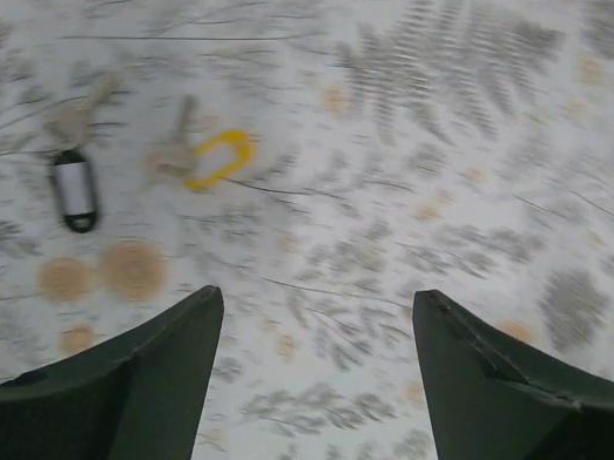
- Distance of the point at 159,92 from the lens? (Unit: cm) Return JSON.
- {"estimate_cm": 27.5}
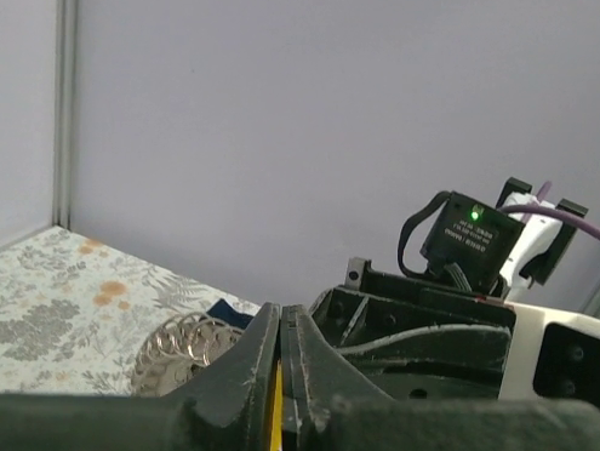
- Distance of the point at 92,318 from the lens? (Unit: cm) Return JSON.
- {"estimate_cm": 75.0}
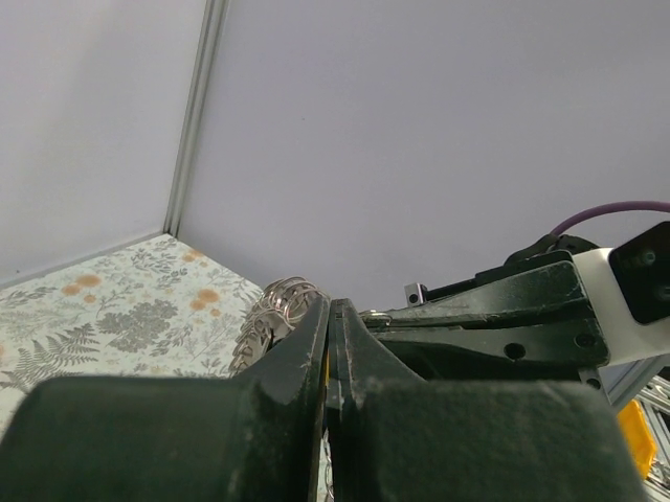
- Distance of the point at 193,338 from the lens? (Unit: cm) Return JSON.
- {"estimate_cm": 72.5}
